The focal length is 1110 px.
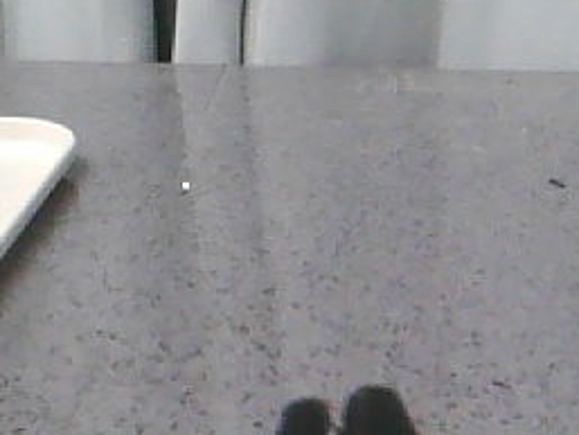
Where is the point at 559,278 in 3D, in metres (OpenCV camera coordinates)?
(0.096, 0.022, 0.393)

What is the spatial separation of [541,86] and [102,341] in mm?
357

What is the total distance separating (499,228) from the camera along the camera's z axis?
1.421ft

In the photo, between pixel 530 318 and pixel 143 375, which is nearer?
pixel 143 375

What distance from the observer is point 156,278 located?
39.2 centimetres

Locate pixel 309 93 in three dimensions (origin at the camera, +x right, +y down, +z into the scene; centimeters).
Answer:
(1.1, -6.8, 60.5)

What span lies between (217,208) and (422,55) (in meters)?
0.259

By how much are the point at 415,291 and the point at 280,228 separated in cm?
7.2

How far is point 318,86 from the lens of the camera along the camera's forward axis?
620mm

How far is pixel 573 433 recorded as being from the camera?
30.3 cm

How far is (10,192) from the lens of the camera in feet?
1.498

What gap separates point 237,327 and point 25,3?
0.377 meters

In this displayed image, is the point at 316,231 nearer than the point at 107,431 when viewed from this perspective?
No

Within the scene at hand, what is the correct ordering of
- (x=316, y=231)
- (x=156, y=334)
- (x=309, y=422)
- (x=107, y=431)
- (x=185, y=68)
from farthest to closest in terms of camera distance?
1. (x=185, y=68)
2. (x=316, y=231)
3. (x=156, y=334)
4. (x=107, y=431)
5. (x=309, y=422)

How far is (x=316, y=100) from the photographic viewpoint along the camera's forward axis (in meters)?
0.592

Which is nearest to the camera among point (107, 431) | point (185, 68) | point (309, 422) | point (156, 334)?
point (309, 422)

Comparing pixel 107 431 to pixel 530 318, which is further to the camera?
pixel 530 318

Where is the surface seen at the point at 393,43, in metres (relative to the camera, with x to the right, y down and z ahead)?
(0.063, -0.105, 0.664)

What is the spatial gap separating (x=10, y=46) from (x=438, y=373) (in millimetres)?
442

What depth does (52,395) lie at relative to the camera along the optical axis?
0.323 metres

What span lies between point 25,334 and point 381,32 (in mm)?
368

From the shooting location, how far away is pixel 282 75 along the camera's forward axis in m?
0.639

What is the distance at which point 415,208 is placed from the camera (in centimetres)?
45.3
